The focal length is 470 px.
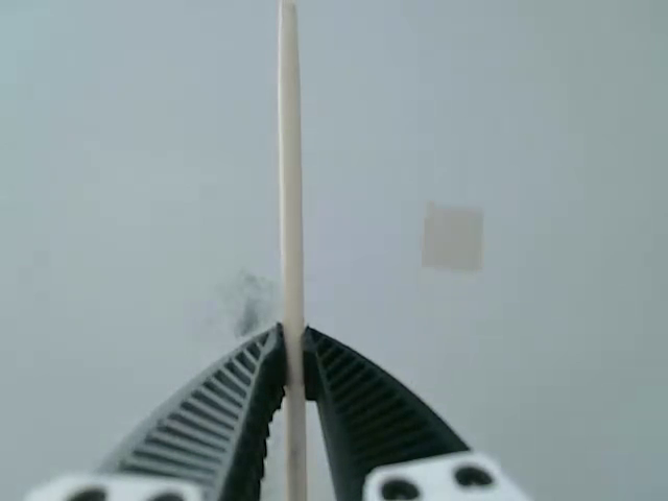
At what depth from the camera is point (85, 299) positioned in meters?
0.38

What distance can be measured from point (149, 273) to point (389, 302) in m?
0.20

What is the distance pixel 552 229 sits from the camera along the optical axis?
0.44 metres

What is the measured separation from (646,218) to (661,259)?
0.04 m

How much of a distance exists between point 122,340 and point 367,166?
25.1 cm

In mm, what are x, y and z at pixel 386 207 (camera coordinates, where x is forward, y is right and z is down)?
(419, 49, -40)

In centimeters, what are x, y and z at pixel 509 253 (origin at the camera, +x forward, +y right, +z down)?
(43.6, 16.4, 0.1)

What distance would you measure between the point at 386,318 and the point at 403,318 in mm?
16

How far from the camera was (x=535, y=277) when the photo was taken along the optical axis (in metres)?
0.44

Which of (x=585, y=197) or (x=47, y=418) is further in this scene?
(x=585, y=197)

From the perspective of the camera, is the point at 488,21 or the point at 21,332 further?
the point at 488,21

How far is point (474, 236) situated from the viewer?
1.404 ft

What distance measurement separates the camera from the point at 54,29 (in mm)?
386

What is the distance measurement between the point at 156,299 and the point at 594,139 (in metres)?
0.42

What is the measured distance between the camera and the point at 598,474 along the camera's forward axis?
1.479 feet

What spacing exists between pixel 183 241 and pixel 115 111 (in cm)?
12.0

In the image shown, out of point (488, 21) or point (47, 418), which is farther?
point (488, 21)

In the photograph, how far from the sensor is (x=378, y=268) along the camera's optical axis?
1.373 feet

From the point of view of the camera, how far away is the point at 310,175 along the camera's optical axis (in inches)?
16.15

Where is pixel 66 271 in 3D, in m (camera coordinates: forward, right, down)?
(0.374, -0.210, 0.016)

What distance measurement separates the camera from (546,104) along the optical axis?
0.44 metres
